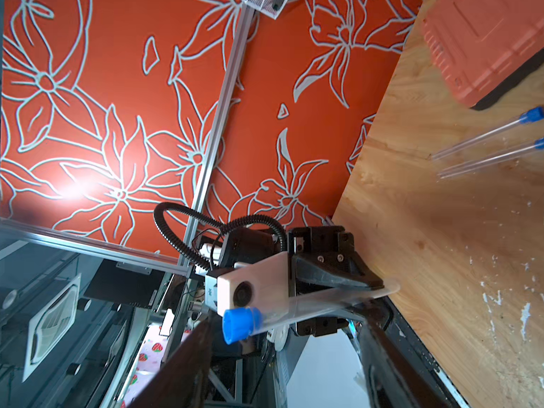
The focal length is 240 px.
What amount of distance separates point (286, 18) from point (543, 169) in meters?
0.630

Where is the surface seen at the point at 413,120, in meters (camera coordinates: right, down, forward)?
(0.321, -0.176, 0.511)

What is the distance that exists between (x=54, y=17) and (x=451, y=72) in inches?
35.61

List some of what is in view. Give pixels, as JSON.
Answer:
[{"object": "blue stopper", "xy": [239, 324]}, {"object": "clear test tube", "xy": [322, 298]}]

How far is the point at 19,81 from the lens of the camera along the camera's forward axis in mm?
663

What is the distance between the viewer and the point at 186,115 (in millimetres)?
698

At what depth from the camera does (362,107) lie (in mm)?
697

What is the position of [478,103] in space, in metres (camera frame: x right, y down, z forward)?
(0.318, -0.144, 0.340)

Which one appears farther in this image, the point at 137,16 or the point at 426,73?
the point at 137,16

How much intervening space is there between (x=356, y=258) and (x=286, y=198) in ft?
1.857

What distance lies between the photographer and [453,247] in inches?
13.67

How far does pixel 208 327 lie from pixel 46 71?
2.888ft

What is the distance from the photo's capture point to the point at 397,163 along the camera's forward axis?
20.59 inches

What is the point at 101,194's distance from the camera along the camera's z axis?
0.777m

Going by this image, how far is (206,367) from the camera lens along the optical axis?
0.092 meters

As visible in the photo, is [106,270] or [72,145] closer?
[72,145]

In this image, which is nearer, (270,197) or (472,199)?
(472,199)

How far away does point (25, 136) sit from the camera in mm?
713
